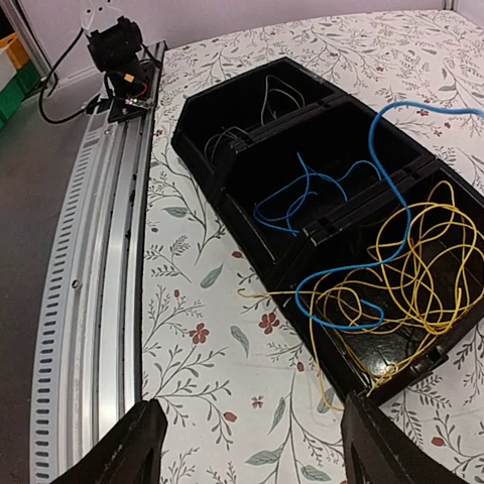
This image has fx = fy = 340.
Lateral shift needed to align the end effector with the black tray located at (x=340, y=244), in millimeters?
69 mm right
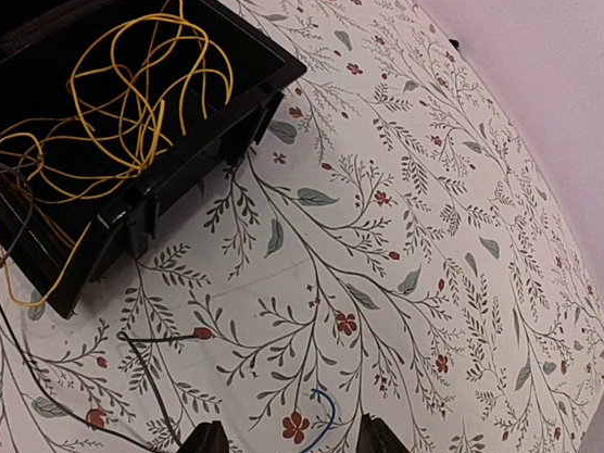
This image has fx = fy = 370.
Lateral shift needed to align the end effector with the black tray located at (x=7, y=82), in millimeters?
146 mm left
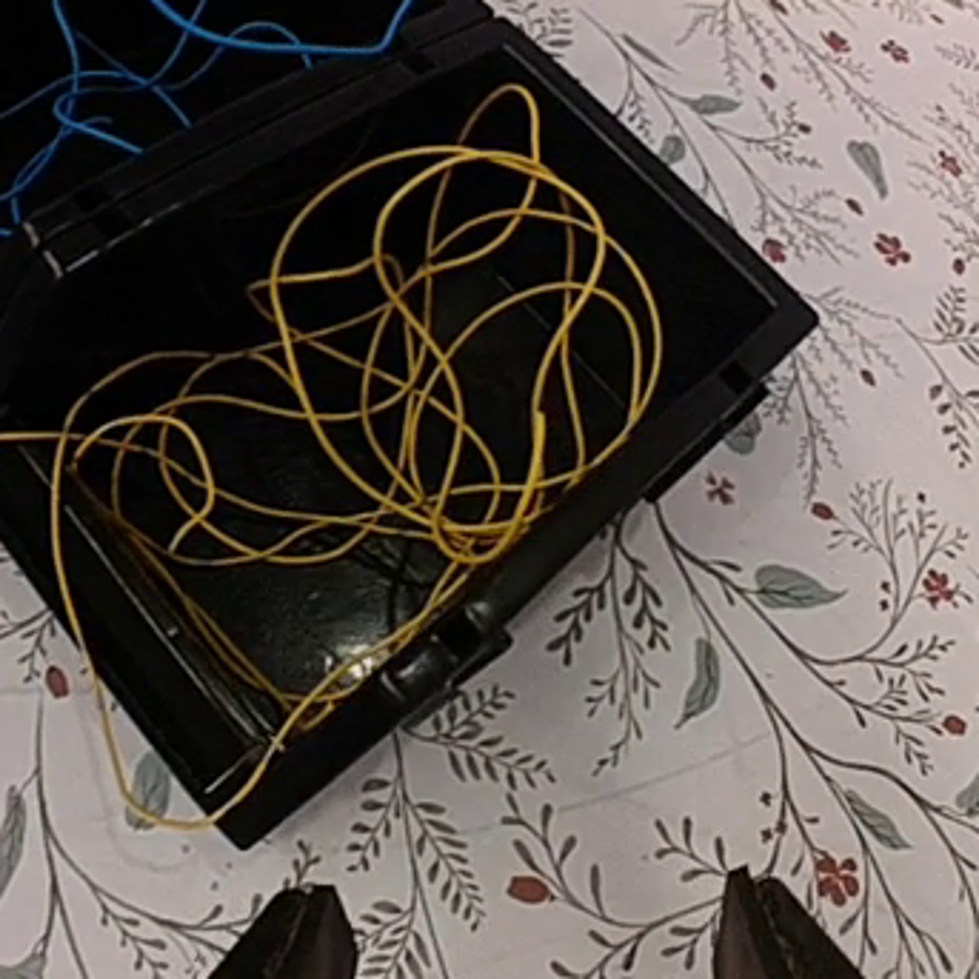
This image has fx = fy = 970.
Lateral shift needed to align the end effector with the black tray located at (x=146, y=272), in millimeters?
84 mm left
